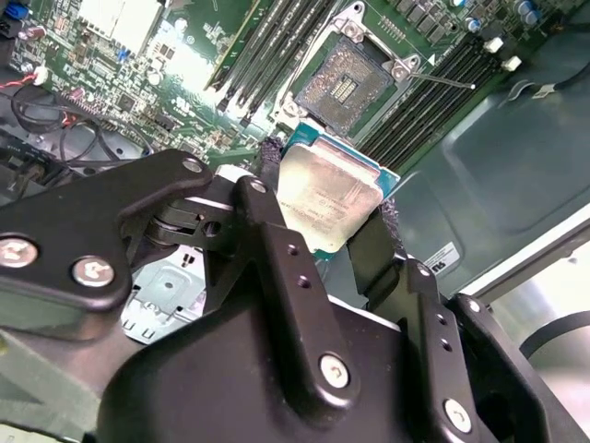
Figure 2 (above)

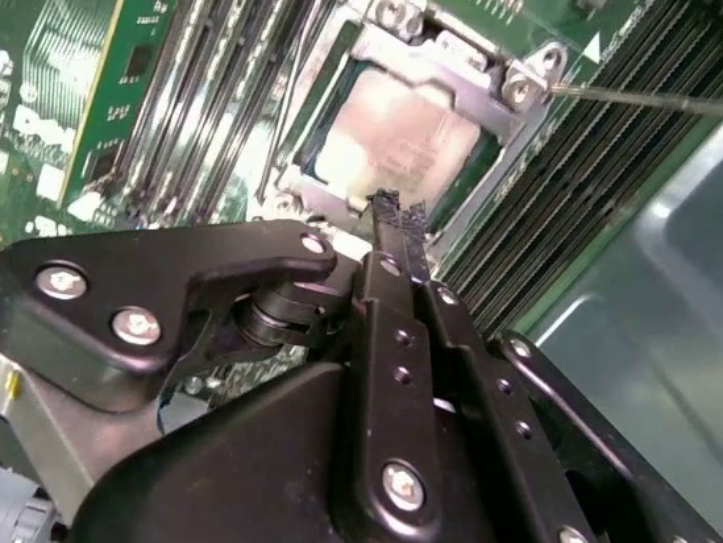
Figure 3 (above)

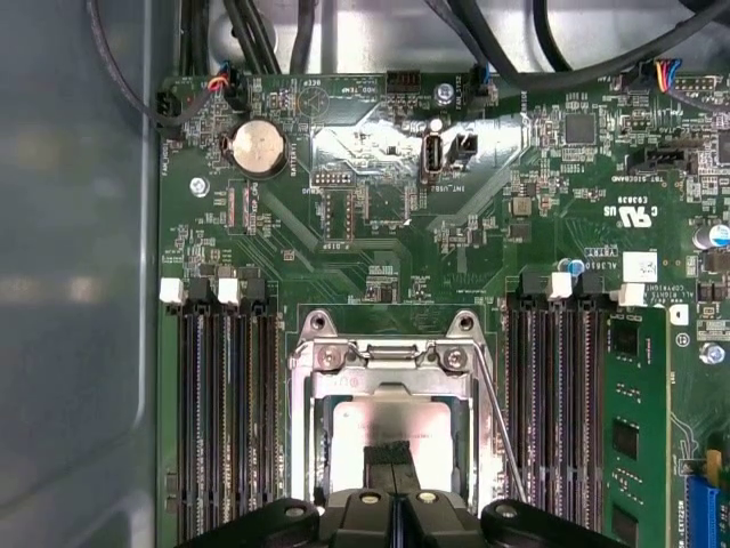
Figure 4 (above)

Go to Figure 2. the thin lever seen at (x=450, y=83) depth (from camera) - 272 millimetres
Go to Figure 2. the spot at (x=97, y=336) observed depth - 61 millimetres
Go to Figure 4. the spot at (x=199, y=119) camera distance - 176 millimetres
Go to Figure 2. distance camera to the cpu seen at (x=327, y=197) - 145 millimetres
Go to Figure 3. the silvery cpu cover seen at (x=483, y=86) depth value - 159 millimetres
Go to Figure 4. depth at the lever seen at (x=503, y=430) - 167 millimetres
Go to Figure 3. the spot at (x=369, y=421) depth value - 70 millimetres
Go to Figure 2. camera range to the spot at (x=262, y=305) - 76 millimetres
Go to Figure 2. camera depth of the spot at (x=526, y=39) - 255 millimetres
